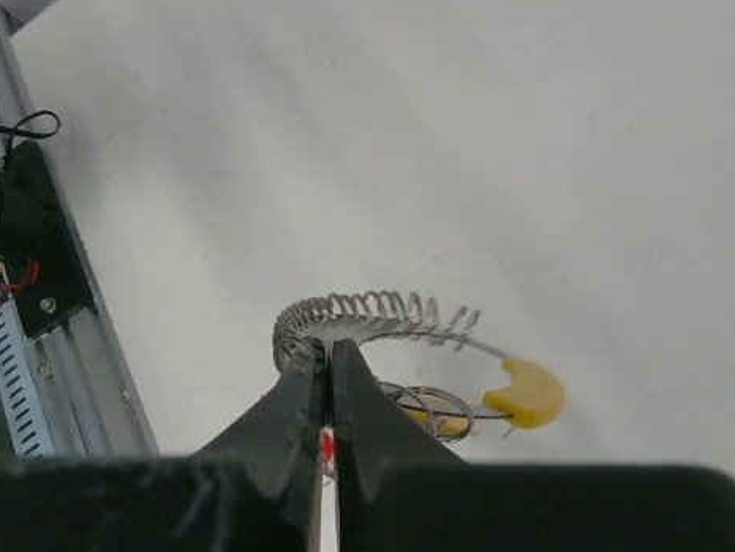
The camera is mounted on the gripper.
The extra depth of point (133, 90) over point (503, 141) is 0.12 m.
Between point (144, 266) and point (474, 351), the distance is 0.28 m.
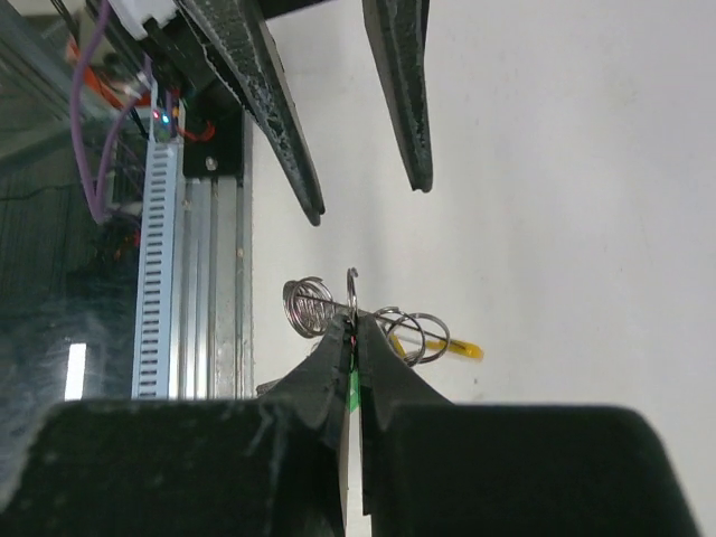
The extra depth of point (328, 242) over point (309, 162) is 0.37 m.
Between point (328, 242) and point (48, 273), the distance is 0.32 m.
